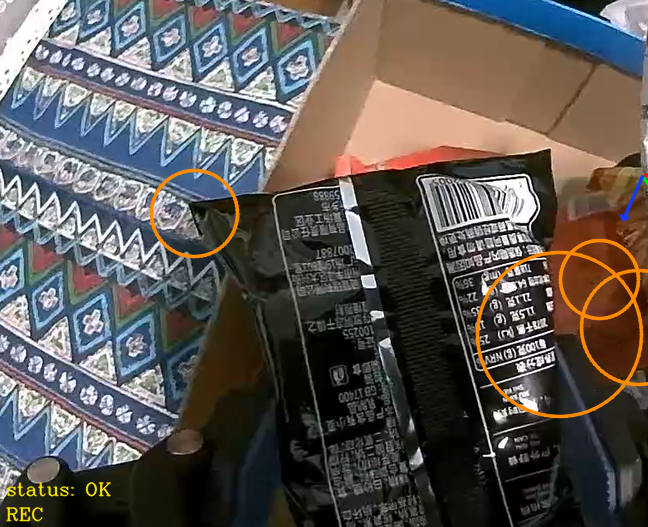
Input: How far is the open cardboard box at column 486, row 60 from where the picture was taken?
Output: 26.7cm
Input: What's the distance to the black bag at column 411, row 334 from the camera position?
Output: 10.5cm
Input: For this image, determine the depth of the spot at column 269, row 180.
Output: 18.4cm
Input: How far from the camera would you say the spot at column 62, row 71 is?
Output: 33.1cm
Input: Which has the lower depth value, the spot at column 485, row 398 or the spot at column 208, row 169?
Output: the spot at column 485, row 398
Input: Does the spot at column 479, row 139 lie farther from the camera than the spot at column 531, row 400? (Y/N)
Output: Y
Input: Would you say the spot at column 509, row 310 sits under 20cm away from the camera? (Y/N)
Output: Y
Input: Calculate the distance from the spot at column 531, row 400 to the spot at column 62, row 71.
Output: 37.8cm
